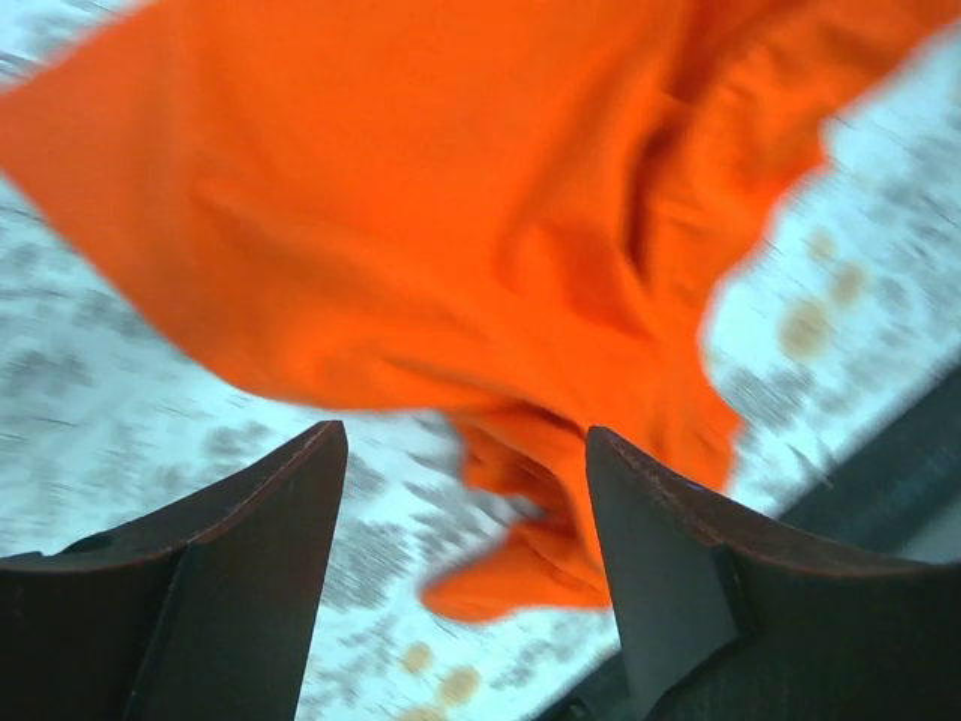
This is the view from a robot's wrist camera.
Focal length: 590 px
Is the separation between the fabric at pixel (x=475, y=211) and the tool tip below 40 cm?
a. No
b. Yes
b.
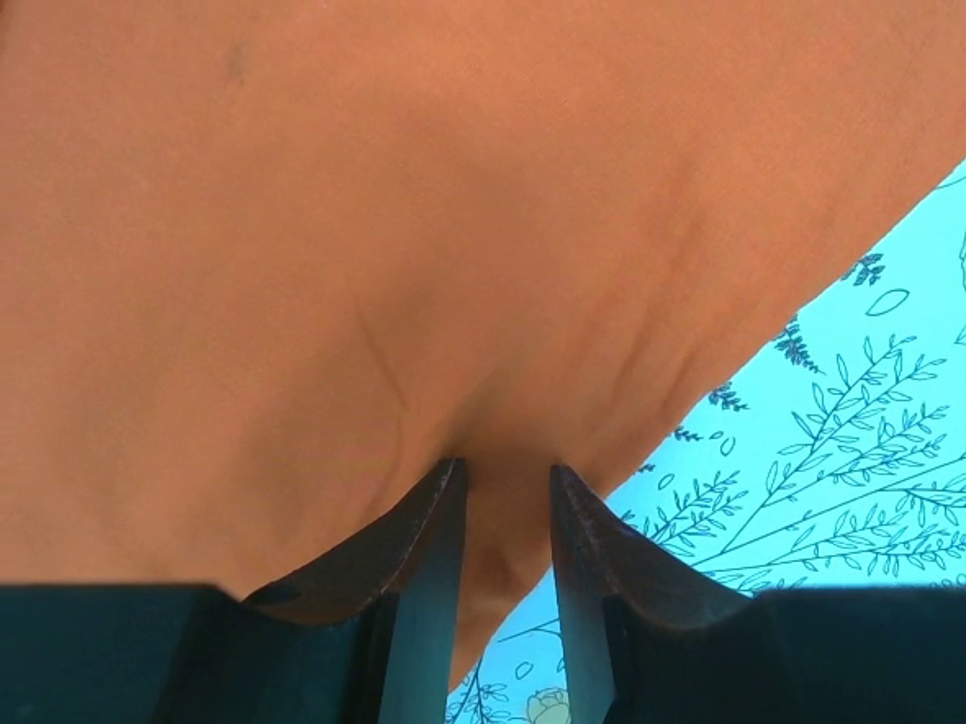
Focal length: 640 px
Is the separation between the fabric at pixel (x=871, y=451) and the tool tip below 6 cm?
a. No
b. Yes
a.
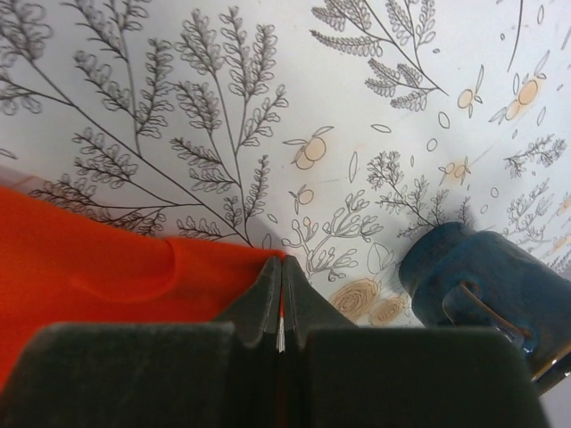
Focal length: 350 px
Is the separation between the orange fabric at pixel (x=72, y=267) and the tool tip below 5 cm?
a. Yes
b. No
b.
